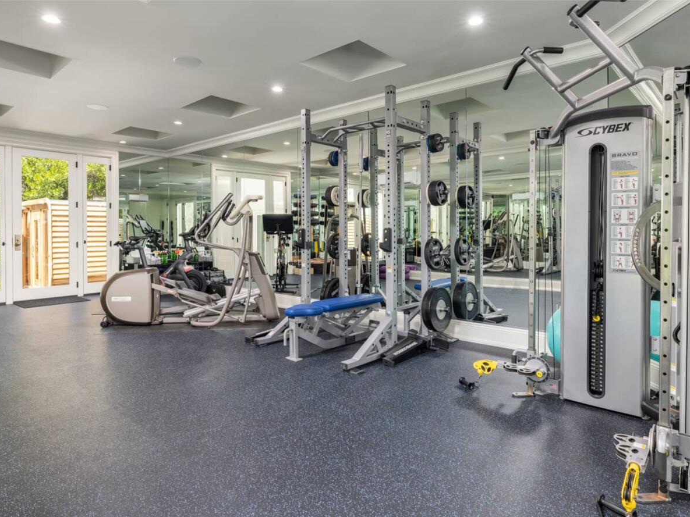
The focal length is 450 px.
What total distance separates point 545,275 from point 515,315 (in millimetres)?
1029

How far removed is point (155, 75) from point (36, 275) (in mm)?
4590

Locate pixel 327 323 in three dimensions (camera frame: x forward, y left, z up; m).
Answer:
(4.35, 0.17, -0.63)

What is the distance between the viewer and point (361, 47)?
439cm

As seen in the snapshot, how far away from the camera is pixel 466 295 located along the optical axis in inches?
175

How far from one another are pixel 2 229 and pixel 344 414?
6643mm

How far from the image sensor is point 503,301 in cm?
478

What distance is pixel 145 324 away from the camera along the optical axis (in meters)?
5.17

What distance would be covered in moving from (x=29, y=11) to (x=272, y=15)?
172cm

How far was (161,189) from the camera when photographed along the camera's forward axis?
8189 mm

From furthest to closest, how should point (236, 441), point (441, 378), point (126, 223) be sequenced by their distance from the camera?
1. point (126, 223)
2. point (441, 378)
3. point (236, 441)

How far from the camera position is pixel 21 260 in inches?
269

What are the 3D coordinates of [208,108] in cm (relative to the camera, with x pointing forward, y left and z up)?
(580, 180, 197)

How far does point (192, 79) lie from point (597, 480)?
4655 mm

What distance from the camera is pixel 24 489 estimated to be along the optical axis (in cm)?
182

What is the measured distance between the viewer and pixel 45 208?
701cm

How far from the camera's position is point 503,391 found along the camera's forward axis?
307 centimetres

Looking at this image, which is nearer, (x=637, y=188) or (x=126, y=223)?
(x=637, y=188)

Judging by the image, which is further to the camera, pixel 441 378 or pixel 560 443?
pixel 441 378

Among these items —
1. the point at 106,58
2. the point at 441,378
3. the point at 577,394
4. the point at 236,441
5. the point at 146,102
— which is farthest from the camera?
the point at 146,102

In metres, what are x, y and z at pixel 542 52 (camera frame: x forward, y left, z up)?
(2.27, -0.98, 1.03)

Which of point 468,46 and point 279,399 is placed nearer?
point 279,399

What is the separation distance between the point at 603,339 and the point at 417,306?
1843 mm
